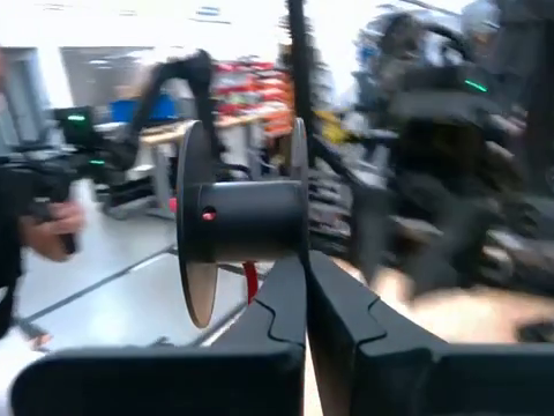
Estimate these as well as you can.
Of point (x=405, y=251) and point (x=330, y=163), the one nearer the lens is point (x=405, y=251).
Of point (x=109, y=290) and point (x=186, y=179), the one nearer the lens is point (x=186, y=179).
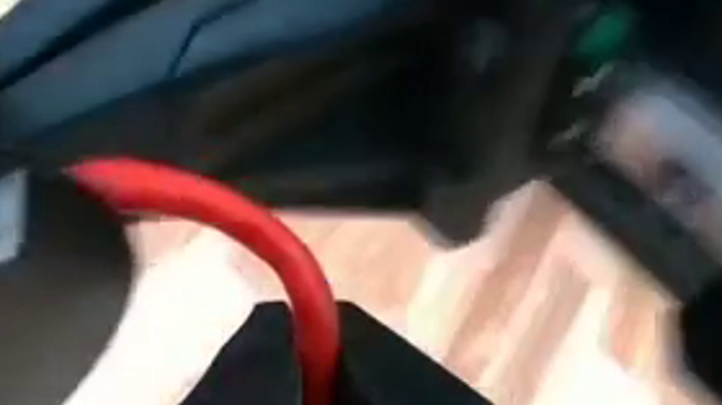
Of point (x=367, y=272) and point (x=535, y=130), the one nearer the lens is point (x=535, y=130).
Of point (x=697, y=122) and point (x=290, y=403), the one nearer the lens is point (x=290, y=403).
